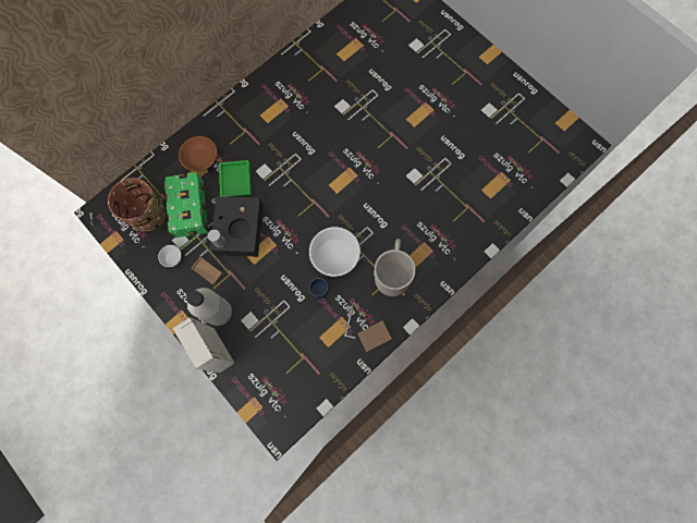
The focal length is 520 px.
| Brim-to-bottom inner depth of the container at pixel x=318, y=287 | 3.3 cm |
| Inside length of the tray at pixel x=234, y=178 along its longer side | 7.9 cm |
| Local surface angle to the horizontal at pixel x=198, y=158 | 0° |
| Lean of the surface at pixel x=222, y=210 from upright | 89° |
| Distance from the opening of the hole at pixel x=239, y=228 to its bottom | 1.7 cm |
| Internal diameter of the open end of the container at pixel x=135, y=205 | 9.4 cm |
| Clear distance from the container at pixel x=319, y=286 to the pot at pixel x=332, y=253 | 1.1 cm |
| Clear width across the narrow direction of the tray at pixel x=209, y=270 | 2.9 cm |
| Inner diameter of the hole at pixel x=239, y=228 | 5.1 cm |
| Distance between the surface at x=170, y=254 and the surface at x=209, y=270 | 10.3 cm |
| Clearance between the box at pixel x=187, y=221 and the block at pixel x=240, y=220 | 2.2 cm |
